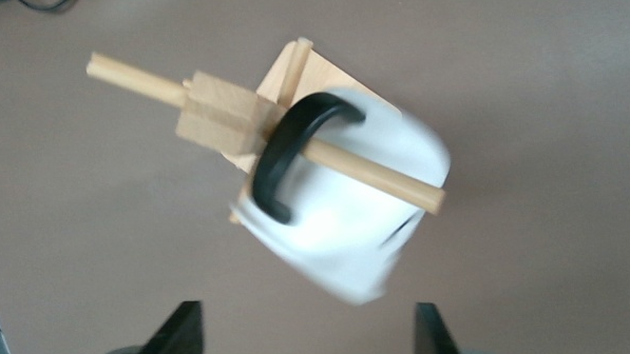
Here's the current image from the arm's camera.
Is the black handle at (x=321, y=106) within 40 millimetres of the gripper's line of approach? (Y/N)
N
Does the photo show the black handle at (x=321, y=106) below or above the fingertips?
above
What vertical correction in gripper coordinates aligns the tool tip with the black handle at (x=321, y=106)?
90 millimetres up
